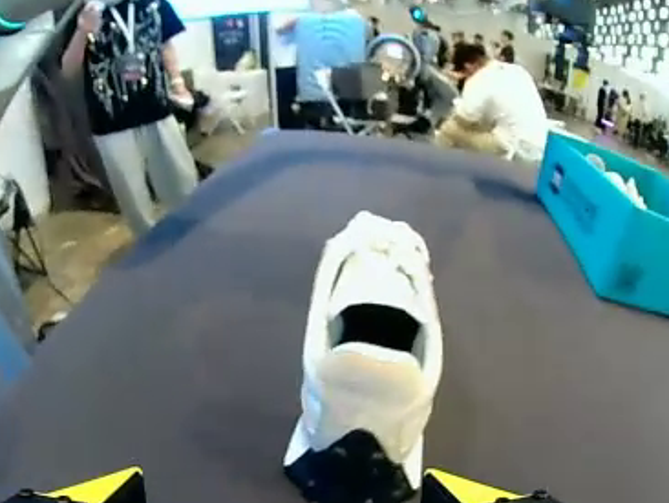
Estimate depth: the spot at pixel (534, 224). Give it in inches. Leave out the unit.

23.6

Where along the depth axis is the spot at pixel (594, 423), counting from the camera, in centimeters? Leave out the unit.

26.8

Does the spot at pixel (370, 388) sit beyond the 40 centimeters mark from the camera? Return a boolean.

false

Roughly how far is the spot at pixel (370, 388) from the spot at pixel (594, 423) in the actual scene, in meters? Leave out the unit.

0.259

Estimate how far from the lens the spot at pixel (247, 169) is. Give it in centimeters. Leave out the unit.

74.9

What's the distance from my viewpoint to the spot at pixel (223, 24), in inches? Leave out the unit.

170.6

